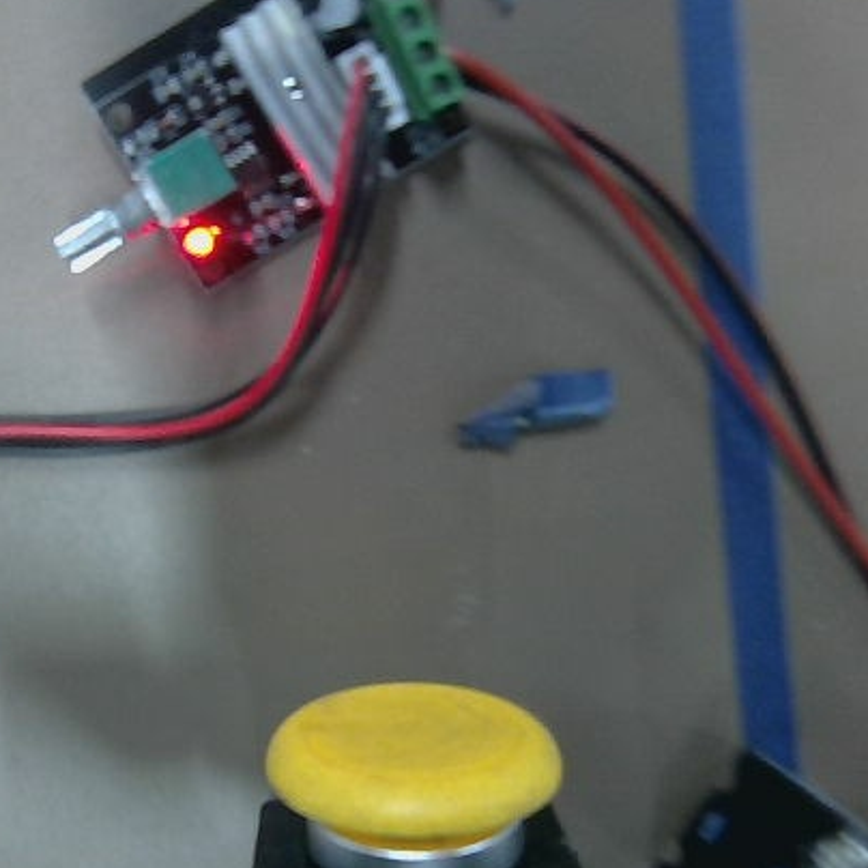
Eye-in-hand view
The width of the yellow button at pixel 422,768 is 4 cm.
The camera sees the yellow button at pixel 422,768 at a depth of 12 cm.
